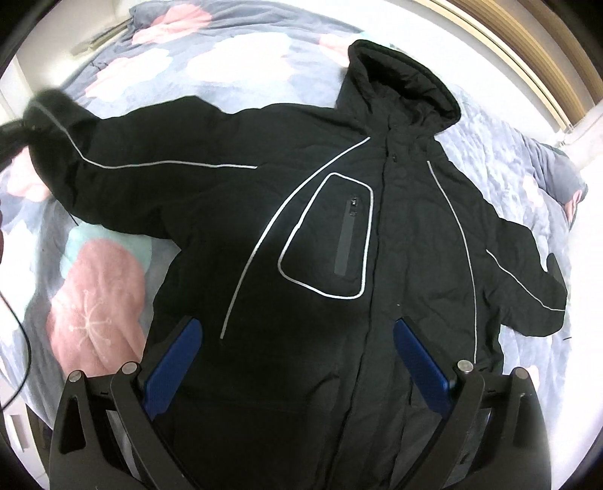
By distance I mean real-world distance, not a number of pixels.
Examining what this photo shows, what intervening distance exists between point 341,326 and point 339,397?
3.42 inches

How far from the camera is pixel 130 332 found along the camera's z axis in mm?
216

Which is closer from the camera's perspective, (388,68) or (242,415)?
(242,415)

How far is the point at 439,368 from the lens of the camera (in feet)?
0.22

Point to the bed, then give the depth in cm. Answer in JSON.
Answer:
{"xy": [241, 63], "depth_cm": 37.1}

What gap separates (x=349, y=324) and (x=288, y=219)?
0.15 metres

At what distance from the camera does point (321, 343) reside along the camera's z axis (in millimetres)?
245

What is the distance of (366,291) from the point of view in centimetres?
27.4

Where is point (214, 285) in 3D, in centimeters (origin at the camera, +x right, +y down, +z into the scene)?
(-9.7, 4.0, 24.2)

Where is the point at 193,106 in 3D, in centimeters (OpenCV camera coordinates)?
(-16.6, -21.8, 27.6)

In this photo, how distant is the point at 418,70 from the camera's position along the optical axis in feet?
1.06

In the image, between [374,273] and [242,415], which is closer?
[242,415]

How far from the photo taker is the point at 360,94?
0.34 meters

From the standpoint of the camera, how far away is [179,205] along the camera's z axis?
25.7 centimetres

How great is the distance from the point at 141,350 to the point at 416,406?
36.4 centimetres

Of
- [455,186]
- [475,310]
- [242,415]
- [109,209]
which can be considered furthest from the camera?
[455,186]

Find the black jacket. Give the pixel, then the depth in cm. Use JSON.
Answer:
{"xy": [339, 234], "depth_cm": 28.9}

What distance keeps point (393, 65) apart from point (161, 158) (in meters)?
0.46

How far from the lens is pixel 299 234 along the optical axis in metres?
0.28
